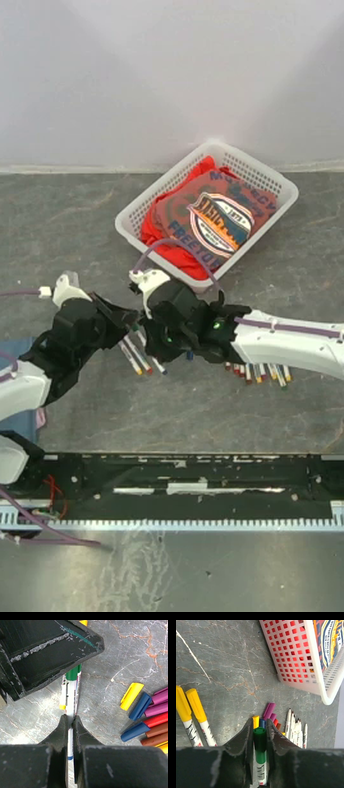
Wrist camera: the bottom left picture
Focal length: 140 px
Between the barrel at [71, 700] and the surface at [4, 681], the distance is 0.069 metres.
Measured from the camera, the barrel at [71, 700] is 0.134 metres away.
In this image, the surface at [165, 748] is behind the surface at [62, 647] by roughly 0.097 metres.
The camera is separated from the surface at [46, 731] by 0.232 metres.
